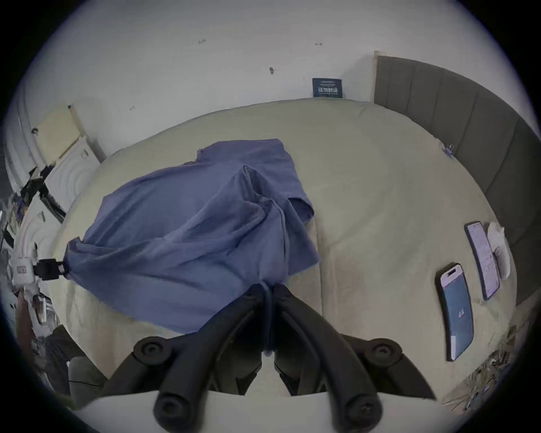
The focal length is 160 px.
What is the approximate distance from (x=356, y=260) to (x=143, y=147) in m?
1.043

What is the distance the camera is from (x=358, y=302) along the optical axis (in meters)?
0.147

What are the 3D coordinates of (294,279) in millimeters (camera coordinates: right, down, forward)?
(28, 73, 176)

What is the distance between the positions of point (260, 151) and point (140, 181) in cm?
32.4

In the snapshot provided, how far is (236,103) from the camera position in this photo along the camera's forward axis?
76.3cm

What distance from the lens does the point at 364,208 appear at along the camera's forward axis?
219 mm

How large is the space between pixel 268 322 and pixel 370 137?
0.465m

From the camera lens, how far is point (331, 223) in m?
0.213

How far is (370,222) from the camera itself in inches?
8.02

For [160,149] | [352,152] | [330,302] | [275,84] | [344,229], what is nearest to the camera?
[330,302]

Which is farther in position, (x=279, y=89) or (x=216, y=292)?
(x=279, y=89)

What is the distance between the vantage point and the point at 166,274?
7.69 inches

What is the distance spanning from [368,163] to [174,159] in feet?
1.743

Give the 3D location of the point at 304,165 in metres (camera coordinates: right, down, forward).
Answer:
(0.067, -0.100, 0.298)

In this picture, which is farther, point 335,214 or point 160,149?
point 160,149

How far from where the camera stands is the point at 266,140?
35.4 cm

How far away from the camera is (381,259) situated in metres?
0.170

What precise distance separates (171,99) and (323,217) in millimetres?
1104

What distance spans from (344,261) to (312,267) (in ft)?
0.133

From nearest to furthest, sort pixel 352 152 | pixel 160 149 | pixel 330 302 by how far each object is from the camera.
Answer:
pixel 330 302, pixel 352 152, pixel 160 149

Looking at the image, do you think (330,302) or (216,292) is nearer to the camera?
(330,302)

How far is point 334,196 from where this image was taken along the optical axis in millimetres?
240

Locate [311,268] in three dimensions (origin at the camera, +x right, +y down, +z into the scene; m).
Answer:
(0.049, 0.062, 0.181)
